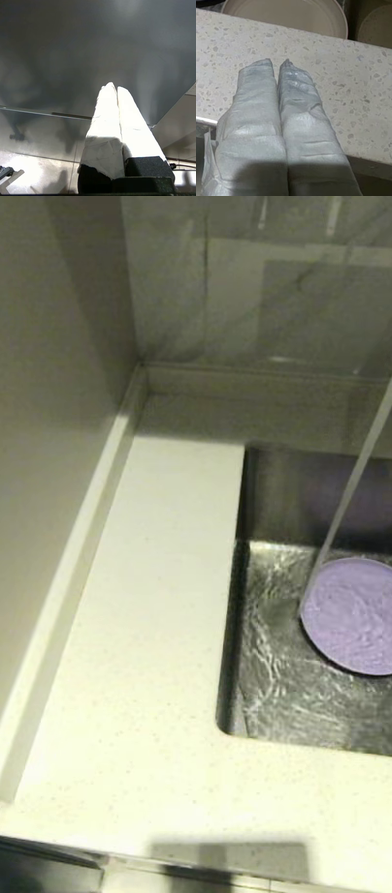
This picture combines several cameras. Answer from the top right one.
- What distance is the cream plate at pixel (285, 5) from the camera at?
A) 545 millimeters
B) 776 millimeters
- A) 545 millimeters
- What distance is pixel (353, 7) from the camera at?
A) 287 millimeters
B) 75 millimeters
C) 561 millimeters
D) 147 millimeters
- C) 561 millimeters
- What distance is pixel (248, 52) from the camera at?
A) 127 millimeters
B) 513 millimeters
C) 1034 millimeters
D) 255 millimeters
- D) 255 millimeters
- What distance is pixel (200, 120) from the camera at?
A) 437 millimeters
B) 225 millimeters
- B) 225 millimeters
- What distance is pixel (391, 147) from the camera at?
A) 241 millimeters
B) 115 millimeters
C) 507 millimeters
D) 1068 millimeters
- A) 241 millimeters
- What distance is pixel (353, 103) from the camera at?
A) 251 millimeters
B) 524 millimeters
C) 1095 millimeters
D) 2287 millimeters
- A) 251 millimeters
